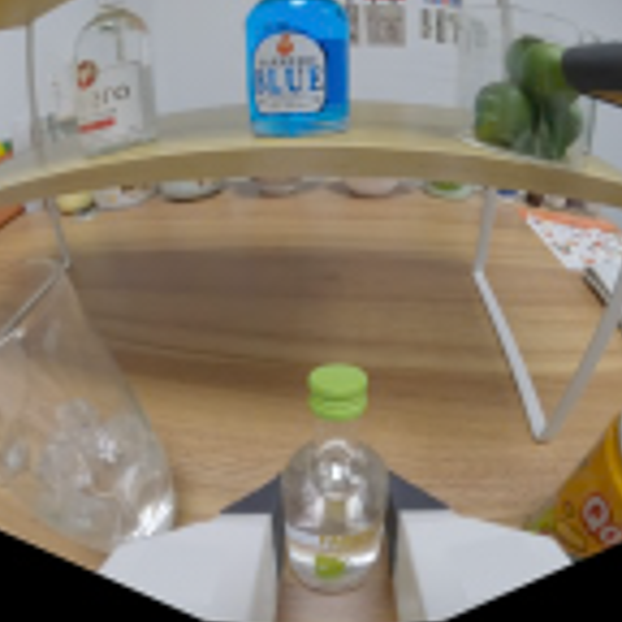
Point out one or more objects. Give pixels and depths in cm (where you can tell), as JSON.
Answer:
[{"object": "small green-capped bottle", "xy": [334, 481]}, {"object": "red-marked label", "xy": [110, 75], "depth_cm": 11.6}, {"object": "white shelf", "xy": [339, 136]}, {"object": "blue bottle", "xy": [295, 45], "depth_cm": 10.4}]

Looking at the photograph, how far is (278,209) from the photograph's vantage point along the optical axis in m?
0.508

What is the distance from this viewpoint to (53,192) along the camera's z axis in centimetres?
13.1

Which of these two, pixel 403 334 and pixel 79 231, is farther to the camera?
pixel 79 231

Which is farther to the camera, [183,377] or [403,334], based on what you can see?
[403,334]

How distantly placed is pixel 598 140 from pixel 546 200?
1.769 m

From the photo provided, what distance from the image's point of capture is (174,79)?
165.1 cm

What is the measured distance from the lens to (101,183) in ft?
0.419

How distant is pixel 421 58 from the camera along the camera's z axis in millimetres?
1471

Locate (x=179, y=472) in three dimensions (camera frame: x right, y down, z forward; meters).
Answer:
(-0.074, 0.091, 0.190)

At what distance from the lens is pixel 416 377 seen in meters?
0.245

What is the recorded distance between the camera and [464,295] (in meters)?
0.321

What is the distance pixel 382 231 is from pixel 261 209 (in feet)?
0.579

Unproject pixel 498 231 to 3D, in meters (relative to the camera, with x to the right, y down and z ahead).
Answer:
(0.243, -0.102, 0.439)

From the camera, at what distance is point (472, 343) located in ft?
0.880

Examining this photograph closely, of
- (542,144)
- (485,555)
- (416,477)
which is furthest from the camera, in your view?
(416,477)

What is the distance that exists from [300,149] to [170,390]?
190mm

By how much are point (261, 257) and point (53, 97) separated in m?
1.328
